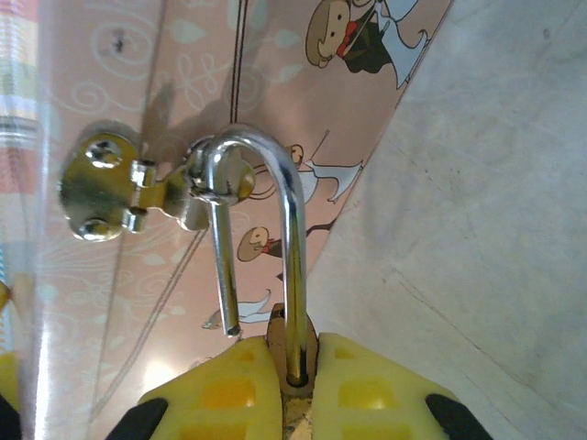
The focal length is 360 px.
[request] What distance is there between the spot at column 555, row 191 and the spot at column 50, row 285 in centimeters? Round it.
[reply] 12
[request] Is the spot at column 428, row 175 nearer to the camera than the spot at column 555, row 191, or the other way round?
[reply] spot at column 555, row 191
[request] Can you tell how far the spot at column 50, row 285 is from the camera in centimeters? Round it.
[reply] 9
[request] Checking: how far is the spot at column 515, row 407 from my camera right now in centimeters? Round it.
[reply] 8
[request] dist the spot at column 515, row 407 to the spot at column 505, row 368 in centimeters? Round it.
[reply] 1
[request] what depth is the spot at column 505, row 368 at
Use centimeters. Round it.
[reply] 9
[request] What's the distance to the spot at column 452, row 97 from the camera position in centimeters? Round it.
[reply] 9
